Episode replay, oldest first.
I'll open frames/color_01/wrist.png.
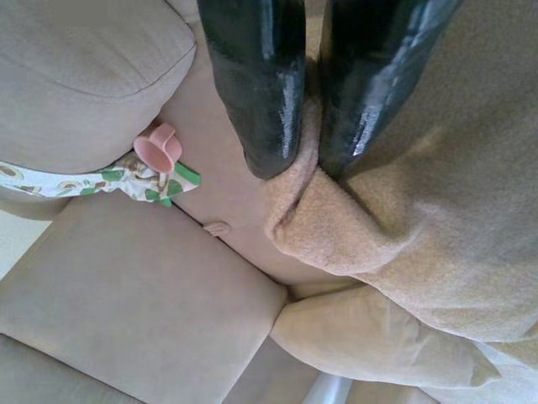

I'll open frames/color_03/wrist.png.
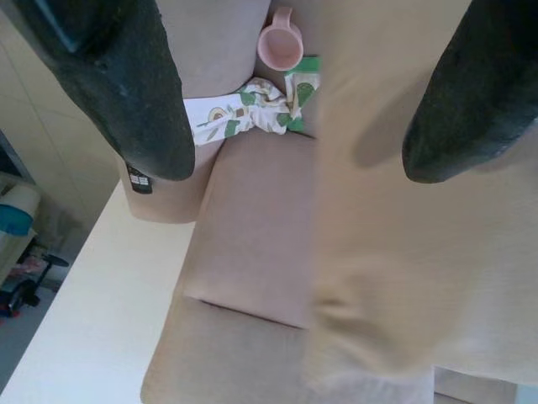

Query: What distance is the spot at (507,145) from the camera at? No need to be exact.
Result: about 8 cm
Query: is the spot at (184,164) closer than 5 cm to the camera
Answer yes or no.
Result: no
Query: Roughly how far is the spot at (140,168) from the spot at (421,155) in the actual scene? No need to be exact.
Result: about 8 cm
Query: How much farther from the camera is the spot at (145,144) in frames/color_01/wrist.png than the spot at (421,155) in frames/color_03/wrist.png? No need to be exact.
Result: 41 cm
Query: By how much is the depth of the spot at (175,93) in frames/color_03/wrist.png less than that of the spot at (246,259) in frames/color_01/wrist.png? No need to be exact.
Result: 80 cm
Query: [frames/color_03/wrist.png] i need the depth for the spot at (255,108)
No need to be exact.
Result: about 74 cm
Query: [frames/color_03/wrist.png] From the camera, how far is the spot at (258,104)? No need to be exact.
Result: about 74 cm
